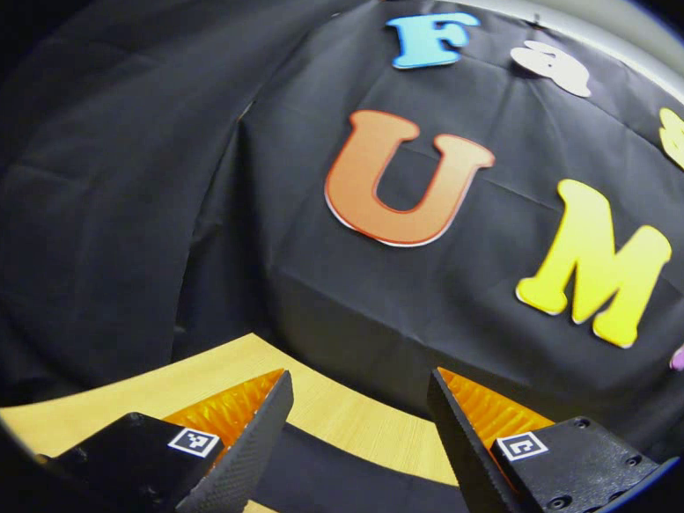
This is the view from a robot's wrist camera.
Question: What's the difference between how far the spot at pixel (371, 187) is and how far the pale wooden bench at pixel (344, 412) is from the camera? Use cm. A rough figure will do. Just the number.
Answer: 8

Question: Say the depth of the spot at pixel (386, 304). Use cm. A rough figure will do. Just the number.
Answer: 49

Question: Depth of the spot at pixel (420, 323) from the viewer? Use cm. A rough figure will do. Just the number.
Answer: 47

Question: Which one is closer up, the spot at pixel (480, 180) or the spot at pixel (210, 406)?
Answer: spot at pixel (210, 406)

